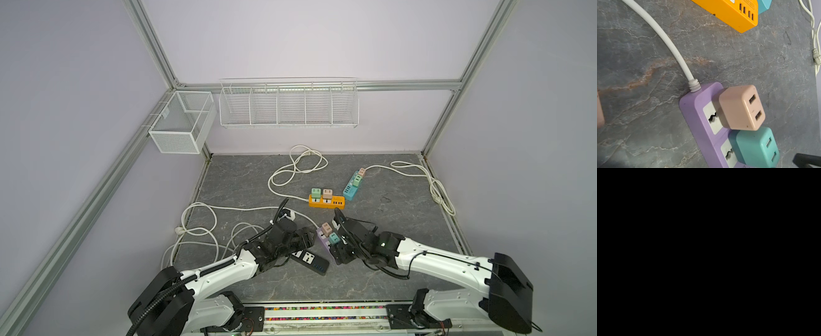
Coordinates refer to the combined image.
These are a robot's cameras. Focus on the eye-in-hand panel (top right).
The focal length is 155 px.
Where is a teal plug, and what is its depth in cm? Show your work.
Location: (755, 148)
Opposite edges: (734, 151), (777, 146)
Span in pixels = sqrt((777 - 734)^2 + (151 - 146)^2) = 43 px
True span ≈ 5.0 cm
Depth = focal length * true span / span in pixels = 155 * 5.0 / 43 = 18.0 cm
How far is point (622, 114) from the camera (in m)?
0.144
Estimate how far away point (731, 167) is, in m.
0.190
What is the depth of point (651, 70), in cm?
16.5
